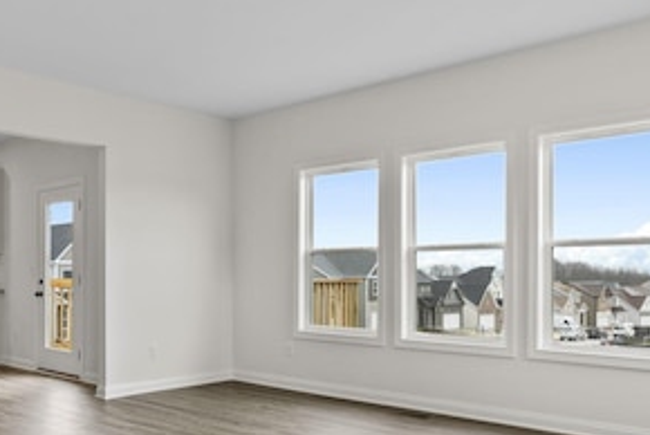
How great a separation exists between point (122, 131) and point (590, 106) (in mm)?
3804

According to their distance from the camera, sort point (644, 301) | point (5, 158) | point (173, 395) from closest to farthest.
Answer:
1. point (644, 301)
2. point (173, 395)
3. point (5, 158)

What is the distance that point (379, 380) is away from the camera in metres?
5.85

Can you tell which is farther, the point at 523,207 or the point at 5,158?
the point at 5,158

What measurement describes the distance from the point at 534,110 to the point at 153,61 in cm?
283

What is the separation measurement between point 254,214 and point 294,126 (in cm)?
98

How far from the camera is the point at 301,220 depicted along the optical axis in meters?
6.53

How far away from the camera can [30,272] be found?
756cm

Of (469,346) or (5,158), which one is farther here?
(5,158)

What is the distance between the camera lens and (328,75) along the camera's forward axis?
18.6 ft

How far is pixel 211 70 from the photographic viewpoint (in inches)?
213

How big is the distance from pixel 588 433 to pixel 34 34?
4.62 metres

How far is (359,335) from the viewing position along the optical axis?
19.8ft

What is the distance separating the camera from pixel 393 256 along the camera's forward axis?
19.3ft

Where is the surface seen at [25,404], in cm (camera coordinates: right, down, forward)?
(-256, 160, 543)

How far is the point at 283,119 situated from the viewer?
22.0 ft

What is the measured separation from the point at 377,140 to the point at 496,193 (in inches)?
45.0

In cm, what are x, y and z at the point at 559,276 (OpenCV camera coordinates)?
(164, 44, 512)

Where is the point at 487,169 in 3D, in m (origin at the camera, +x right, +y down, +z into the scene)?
(1.23, -0.36, 5.52)

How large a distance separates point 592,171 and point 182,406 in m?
3.59

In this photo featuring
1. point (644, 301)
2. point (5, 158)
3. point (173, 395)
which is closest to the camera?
point (644, 301)

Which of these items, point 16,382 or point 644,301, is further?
point 16,382

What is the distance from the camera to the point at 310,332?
20.8ft
